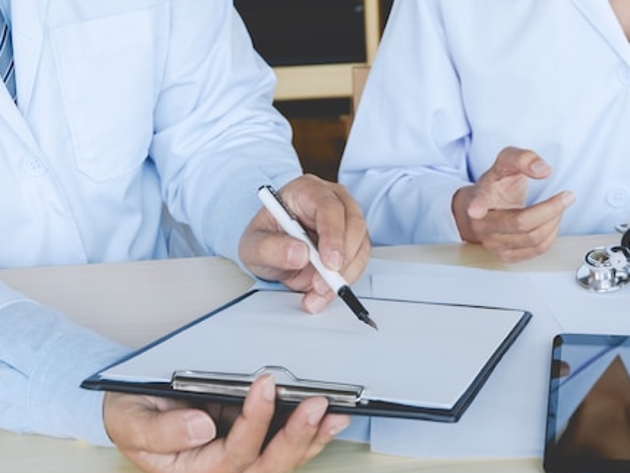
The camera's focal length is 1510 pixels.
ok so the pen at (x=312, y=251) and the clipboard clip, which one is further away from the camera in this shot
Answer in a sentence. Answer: That's the pen.
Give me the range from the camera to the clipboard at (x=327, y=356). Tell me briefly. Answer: Maybe 1006 millimetres.
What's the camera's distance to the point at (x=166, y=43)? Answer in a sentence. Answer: It's 1451 millimetres away.
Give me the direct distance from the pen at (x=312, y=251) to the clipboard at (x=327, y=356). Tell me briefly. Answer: Best guess: 144 millimetres.
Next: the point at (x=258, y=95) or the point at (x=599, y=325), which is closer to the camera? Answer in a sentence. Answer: It's the point at (x=599, y=325).
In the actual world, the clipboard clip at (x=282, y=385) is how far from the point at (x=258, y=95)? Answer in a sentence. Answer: That's roughly 648 millimetres.
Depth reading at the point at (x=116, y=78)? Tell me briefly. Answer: Looks like 1419 millimetres.
